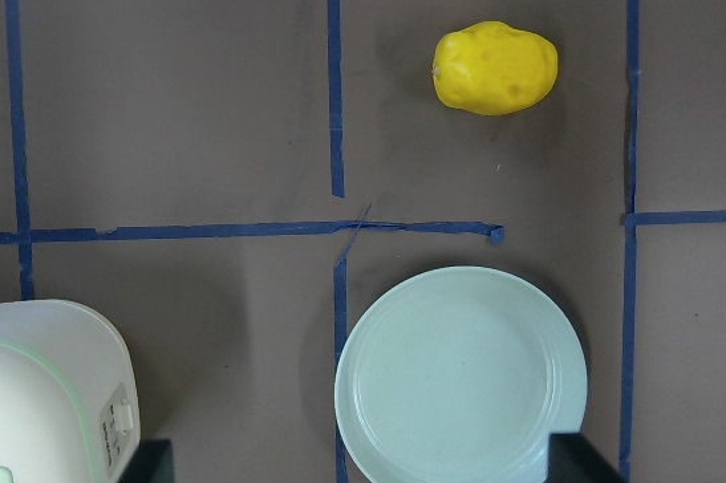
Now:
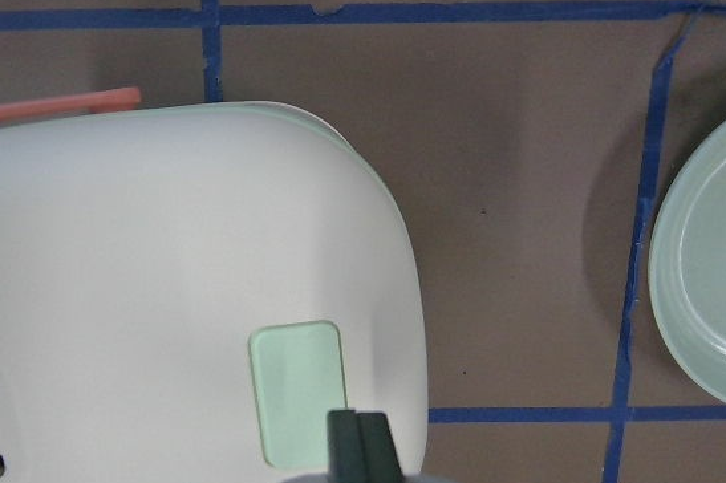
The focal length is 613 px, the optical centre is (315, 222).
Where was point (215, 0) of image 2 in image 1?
[27, 226]
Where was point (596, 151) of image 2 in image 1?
[301, 322]
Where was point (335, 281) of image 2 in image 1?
[10, 445]
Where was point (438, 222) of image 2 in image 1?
[194, 374]
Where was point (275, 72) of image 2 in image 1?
[71, 273]
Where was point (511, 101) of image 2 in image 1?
[238, 289]
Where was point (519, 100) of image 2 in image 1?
[243, 288]
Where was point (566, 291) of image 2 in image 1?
[291, 422]
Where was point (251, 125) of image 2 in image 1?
out of view
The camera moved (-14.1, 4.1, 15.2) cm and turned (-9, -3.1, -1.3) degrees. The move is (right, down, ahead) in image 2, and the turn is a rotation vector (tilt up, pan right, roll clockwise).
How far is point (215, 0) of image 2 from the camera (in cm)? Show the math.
Same point in image 1: (27, 226)
Lens distortion: small
Corrected for the turn = (27, 226) rotated by (9, 3.1, 1.3) degrees = (64, 124)
Parallax in x = 64 - 215 = -151 px
Pixels from centre = 64 - 315 = -251 px
Depth = (focal length · move right - pixels from centre · move ahead) / parallax = (613 · (-14.1) - (-251) · 15.2) / (-151) = (-8643.3 - (-3815.2)) / (-151) = -4828.1 / (-151) = 32.0 cm
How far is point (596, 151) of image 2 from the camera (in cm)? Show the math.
Same point in image 1: (301, 322)
Lens distortion: small
Corrected for the turn = (301, 322) rotated by (9, 3.1, 1.3) degrees = (333, 225)
Parallax in x = 333 - 596 = -263 px
Pixels from centre = 333 - 315 = 18 px
Depth = (focal length · move right - pixels from centre · move ahead) / parallax = (613 · (-14.1) - 18 · 15.2) / (-263) = (-8643.3 - 273.6) / (-263) = -8916.9 / (-263) = 33.9 cm
